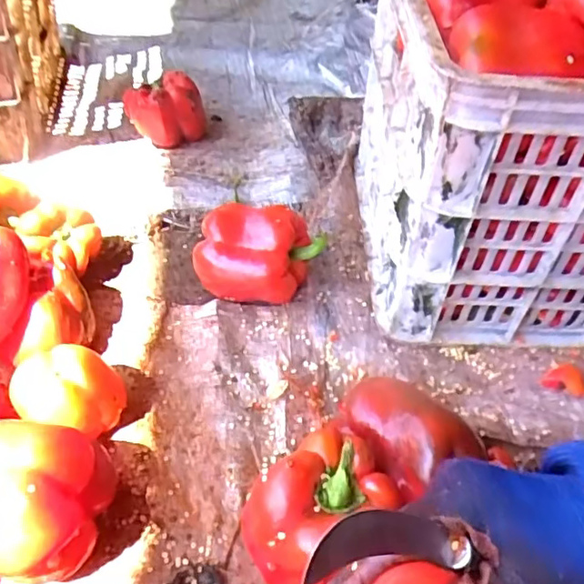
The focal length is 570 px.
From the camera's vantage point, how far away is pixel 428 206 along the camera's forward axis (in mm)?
462

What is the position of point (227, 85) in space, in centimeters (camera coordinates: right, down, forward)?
(-10.8, -34.6, 96.4)

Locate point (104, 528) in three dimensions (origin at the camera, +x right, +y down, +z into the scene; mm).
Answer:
(-147, 185, 448)

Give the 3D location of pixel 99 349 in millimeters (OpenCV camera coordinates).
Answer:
(-188, 56, 560)

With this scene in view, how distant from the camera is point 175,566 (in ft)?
1.407

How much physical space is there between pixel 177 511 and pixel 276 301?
22.5 centimetres

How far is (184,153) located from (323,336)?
38.4 cm

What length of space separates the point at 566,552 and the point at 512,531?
22 millimetres

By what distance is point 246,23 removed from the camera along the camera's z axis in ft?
3.695

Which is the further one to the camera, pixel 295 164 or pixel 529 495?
pixel 295 164

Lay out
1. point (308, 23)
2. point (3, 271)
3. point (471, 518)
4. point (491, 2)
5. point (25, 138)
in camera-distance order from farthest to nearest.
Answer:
1. point (308, 23)
2. point (25, 138)
3. point (3, 271)
4. point (491, 2)
5. point (471, 518)

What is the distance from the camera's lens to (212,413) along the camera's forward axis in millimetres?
517

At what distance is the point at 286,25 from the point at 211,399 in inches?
34.03

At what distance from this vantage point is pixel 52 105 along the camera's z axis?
0.842 m

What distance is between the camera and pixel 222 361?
1.813 feet

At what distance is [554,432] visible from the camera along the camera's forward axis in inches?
20.10

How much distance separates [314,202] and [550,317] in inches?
12.19

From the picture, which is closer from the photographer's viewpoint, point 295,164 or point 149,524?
point 149,524

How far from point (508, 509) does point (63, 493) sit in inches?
11.28

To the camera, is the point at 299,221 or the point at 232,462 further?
the point at 299,221

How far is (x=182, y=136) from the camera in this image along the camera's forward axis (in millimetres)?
806

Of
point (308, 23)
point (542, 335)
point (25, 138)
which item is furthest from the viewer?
point (308, 23)

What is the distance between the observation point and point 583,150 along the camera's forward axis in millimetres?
418
